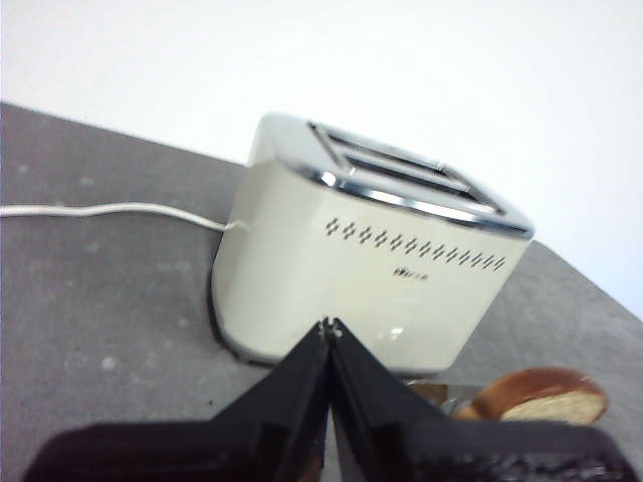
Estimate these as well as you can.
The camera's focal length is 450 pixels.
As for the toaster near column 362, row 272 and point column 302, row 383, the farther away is the toaster near column 362, row 272.
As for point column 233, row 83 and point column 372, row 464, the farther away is point column 233, row 83.
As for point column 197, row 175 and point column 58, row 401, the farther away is point column 197, row 175.
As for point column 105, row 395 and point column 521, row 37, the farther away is point column 521, row 37.
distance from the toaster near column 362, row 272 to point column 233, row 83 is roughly forty-nine centimetres
